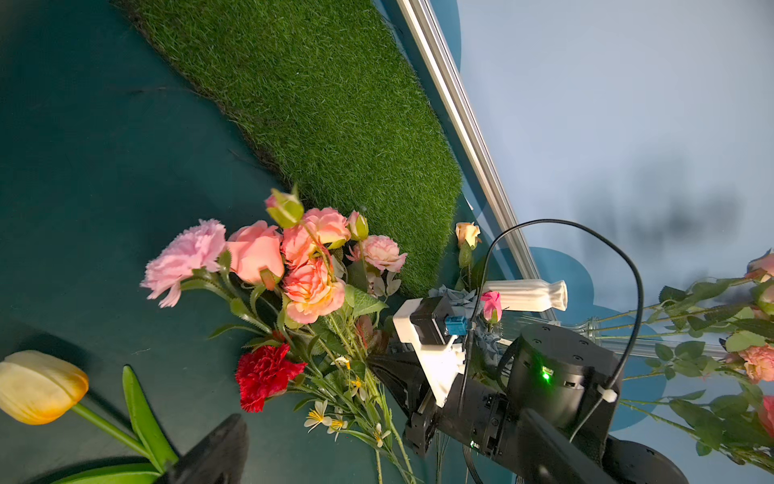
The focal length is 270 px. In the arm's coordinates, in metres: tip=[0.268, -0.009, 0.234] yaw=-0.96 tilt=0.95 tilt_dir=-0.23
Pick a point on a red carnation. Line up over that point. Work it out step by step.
Red carnation: at (267, 372)
Going straight down, the gripper lands at: (209, 339)
Error right in the image: about 0.035 m
Error up in the image: about -0.026 m
Image right, in the arm's axes = (cos(yaw), sin(yaw)) = (cos(-0.96), sin(-0.96)) = (0.574, -0.819)
Image up, in the arm's axes = (-sin(yaw), cos(yaw)) = (0.819, 0.574)
Move = error right * image right + error up * image up = 0.035 * (0.574, -0.819) + (-0.026) * (0.819, 0.574) = (-0.001, -0.044) m
New position = tip + move = (0.268, -0.009) + (-0.001, -0.044) = (0.267, -0.053) m
Length of the move = sqrt((-0.001)^2 + (-0.044)^2) = 0.044 m
Lined up already (within 0.02 m)? 0.044 >= 0.02, so no
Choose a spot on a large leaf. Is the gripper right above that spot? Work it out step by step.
Large leaf: at (162, 456)
Going straight down, the gripper lands at: (209, 339)
Error right in the image: about -0.028 m
Error up in the image: about -0.084 m
Image right, in the arm's axes = (cos(yaw), sin(yaw)) = (cos(-0.96), sin(-0.96)) = (0.574, -0.819)
Image up, in the arm's axes = (-sin(yaw), cos(yaw)) = (0.819, 0.574)
Move = error right * image right + error up * image up = -0.028 * (0.574, -0.819) + (-0.084) * (0.819, 0.574) = (-0.085, -0.025) m
New position = tip + move = (0.268, -0.009) + (-0.085, -0.025) = (0.183, -0.034) m
Length of the move = sqrt((-0.085)^2 + (-0.025)^2) = 0.089 m
Lined up (within 0.02 m)? 0.089 >= 0.02, so no
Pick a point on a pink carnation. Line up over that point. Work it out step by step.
Pink carnation: at (194, 249)
Going straight down, the gripper lands at: (209, 339)
Error right in the image: about -0.026 m
Error up in the image: about 0.069 m
Image right, in the arm's axes = (cos(yaw), sin(yaw)) = (cos(-0.96), sin(-0.96)) = (0.574, -0.819)
Image up, in the arm's axes = (-sin(yaw), cos(yaw)) = (0.819, 0.574)
Move = error right * image right + error up * image up = -0.026 * (0.574, -0.819) + 0.069 * (0.819, 0.574) = (0.042, 0.061) m
New position = tip + move = (0.268, -0.009) + (0.042, 0.061) = (0.310, 0.052) m
Length of the move = sqrt(0.042^2 + 0.061^2) = 0.074 m
Lined up already (within 0.02 m)? 0.074 >= 0.02, so no
